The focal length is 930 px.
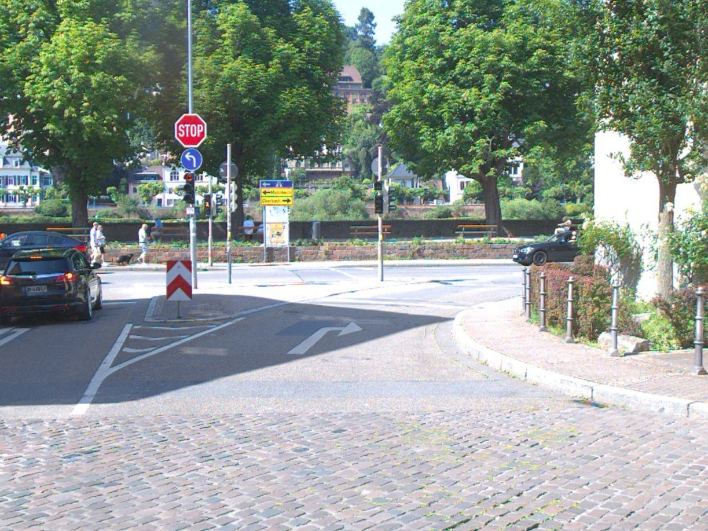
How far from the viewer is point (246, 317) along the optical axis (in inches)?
742

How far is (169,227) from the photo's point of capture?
4384 centimetres

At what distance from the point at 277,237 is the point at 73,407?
111 feet

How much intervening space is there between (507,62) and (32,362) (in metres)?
38.1

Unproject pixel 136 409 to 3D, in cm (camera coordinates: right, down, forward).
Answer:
(-208, 131, 892)

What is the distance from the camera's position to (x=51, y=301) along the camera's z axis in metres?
18.1

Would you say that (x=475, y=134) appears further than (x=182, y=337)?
Yes

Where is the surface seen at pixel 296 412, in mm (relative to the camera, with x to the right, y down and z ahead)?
(-533, 1309, 8727)

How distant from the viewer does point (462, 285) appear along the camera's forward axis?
1120 inches

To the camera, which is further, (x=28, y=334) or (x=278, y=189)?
(x=278, y=189)

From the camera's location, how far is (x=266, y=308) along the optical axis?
68.9 ft

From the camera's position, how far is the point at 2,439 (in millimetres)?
7708

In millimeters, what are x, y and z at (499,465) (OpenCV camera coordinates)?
(1045, 1367, 6747)

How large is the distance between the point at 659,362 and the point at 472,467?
524 centimetres

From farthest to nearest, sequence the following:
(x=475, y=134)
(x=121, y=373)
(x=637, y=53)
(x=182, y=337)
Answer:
1. (x=475, y=134)
2. (x=182, y=337)
3. (x=637, y=53)
4. (x=121, y=373)

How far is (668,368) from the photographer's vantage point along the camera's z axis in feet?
34.9

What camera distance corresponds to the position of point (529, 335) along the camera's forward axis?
14228mm

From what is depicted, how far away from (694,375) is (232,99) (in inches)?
1397

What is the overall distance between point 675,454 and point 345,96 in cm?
4114

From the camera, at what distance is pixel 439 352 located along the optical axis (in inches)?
542

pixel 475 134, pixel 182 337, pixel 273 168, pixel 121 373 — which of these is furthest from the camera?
pixel 475 134

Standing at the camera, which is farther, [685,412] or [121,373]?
[121,373]

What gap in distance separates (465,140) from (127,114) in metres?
17.0
